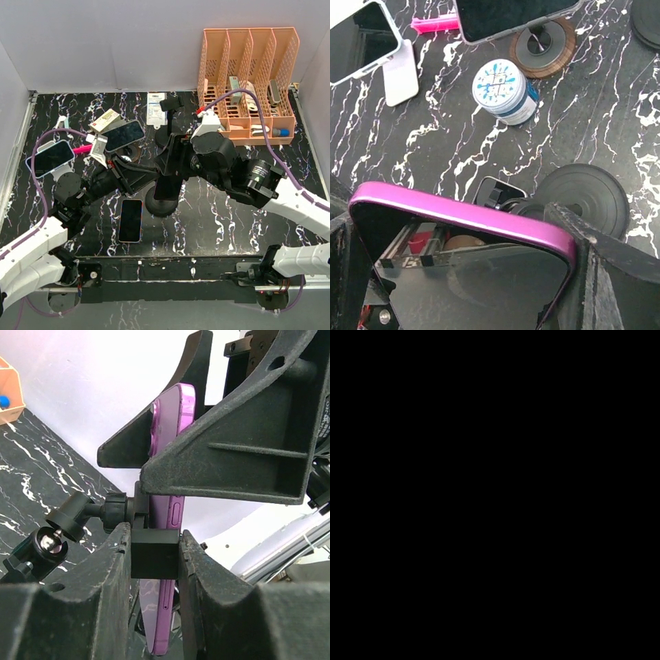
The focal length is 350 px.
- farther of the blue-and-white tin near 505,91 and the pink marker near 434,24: the pink marker
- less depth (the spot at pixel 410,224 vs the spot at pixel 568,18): the spot at pixel 410,224
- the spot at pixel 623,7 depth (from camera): 0.444 m
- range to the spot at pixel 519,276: 0.113 m
